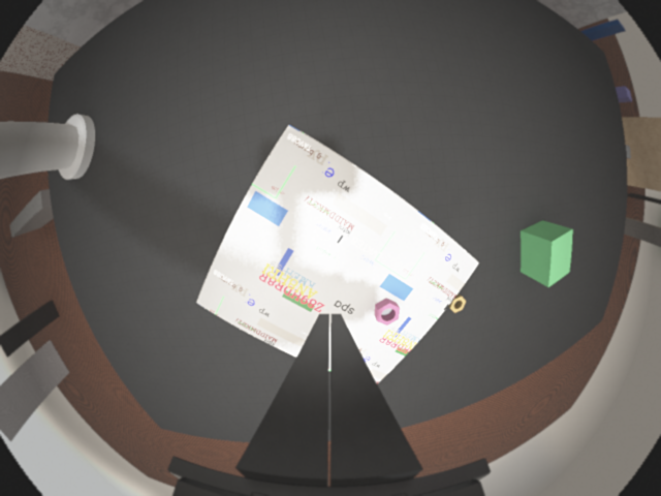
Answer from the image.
Next: the box at (332, 256) or the block at (545, 252), which is closer to the camera? -> box
what is distance of point (210, 82) to the camera
In metres, please. -> 0.174
I'm trying to tell which is farther from the camera, point (477, 136) or point (331, 27). -> point (477, 136)
Next: the nut at (388, 316) or point (127, 406), which is closer to the camera? -> nut at (388, 316)
How far is point (239, 417) from where the picture was taken? In metres, please. -> 0.300
